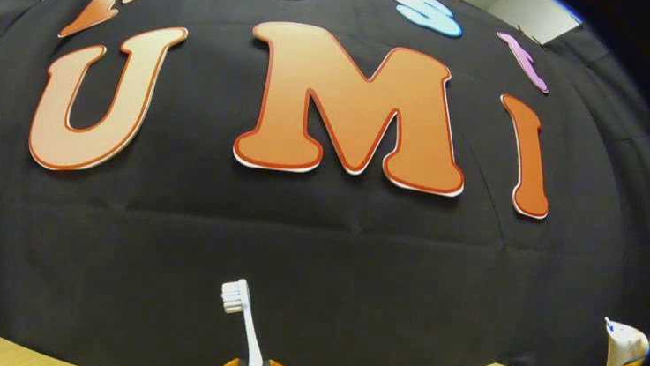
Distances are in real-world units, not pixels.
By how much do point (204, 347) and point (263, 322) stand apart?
0.106m

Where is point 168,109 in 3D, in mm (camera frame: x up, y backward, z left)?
(142, -380, 230)

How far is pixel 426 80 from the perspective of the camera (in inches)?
20.76

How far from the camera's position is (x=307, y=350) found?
14.52 inches

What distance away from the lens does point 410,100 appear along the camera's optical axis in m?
0.500

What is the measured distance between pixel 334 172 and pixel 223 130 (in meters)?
0.180

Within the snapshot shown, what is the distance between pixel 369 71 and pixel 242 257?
430 millimetres

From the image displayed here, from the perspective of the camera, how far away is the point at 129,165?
347 millimetres

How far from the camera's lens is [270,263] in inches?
14.90

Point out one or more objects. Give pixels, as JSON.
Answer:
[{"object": "toothpaste tube", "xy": [624, 342]}, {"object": "white toothbrush", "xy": [247, 328]}]

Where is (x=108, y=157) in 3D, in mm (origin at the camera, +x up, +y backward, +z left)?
(63, -338, 322)

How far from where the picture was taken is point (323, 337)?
1.247 feet

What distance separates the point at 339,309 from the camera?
39.5 centimetres

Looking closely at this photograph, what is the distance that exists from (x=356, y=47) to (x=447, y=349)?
696mm

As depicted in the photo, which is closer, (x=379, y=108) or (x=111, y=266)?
(x=111, y=266)

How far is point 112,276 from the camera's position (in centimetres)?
30.5
